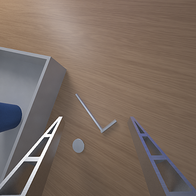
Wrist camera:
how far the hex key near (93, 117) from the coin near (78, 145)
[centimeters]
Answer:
Around 6 cm, point to point.
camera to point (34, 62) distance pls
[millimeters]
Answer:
The depth is 170 mm.
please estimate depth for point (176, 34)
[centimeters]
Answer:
I'd say 13 cm.
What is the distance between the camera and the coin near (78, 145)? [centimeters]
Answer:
14 cm, roughly.
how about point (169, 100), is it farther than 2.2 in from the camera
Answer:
Yes
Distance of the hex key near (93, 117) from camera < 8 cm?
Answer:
No
